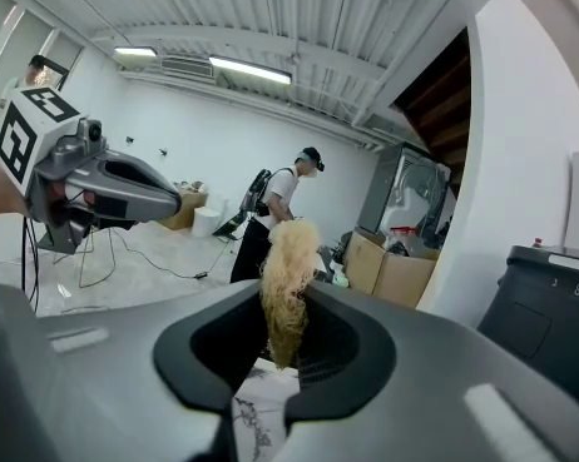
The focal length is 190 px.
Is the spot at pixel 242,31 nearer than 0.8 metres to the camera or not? no
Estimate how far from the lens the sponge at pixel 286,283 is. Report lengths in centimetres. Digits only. 8.7
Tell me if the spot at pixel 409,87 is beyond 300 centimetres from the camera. no
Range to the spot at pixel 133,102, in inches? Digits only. 119.9
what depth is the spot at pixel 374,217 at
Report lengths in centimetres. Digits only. 163.3
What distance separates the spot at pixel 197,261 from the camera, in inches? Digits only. 93.5
